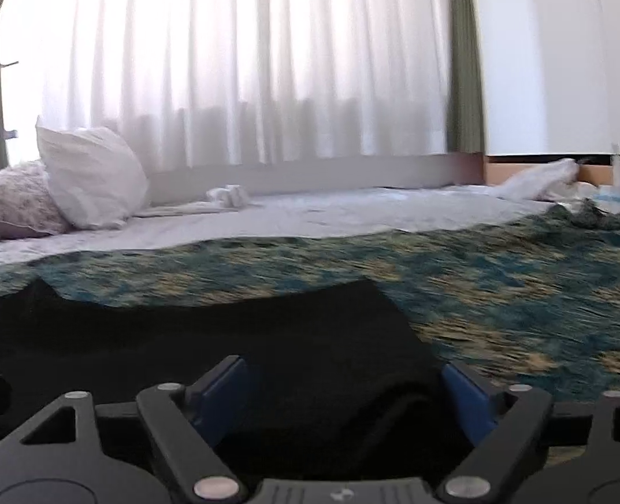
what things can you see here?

a bed, pillows, a patterned cover, dark cloth, curtains and a gripper

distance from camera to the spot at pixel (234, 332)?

The depth is 10.3 inches.

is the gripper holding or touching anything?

looks like some dark cloth between its fingers

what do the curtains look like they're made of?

thin, sheer fabric

